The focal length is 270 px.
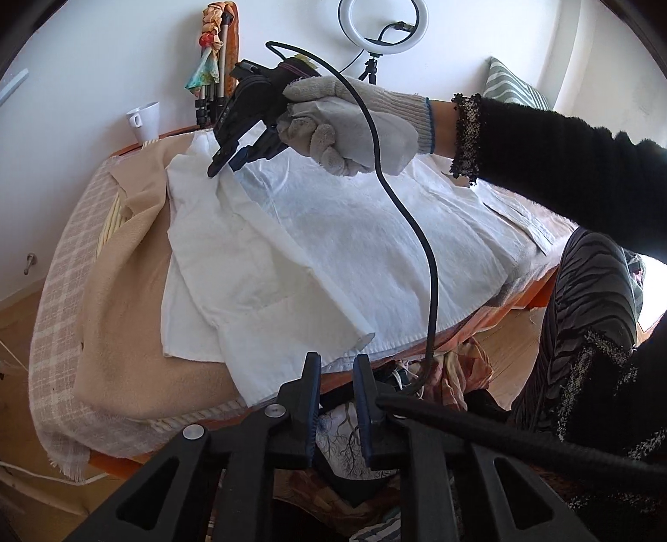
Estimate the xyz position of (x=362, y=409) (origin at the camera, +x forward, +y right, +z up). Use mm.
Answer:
(81, 10, -47)

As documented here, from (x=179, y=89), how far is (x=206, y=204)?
0.473 meters

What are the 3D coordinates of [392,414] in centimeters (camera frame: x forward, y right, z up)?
(7.3, 1.9, -4.5)

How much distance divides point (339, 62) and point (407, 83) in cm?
26.0

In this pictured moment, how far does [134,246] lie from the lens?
0.675 ft

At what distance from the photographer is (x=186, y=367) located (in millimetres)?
163

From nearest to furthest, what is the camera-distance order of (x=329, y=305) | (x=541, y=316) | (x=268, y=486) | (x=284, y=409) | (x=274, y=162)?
(x=268, y=486) → (x=284, y=409) → (x=329, y=305) → (x=274, y=162) → (x=541, y=316)

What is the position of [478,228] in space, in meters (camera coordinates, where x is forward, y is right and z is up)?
(0.321, 0.198, 0.061)

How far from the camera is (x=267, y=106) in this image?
0.229 meters

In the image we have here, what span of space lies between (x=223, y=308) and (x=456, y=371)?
1.880 ft

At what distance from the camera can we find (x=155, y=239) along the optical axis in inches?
9.47

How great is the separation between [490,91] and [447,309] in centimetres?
105.3

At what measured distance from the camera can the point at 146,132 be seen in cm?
43.6

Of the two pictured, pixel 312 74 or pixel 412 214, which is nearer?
pixel 312 74

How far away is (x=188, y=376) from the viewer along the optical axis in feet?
0.522

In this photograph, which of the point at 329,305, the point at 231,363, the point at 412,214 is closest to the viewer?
the point at 231,363

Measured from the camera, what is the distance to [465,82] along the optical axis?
2.461ft

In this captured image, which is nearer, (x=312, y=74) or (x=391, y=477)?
(x=312, y=74)

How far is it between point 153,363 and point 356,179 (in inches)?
13.00

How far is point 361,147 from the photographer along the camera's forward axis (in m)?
0.210

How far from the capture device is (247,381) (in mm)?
163

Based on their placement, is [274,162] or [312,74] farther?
[274,162]

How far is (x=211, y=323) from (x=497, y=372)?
0.738 m
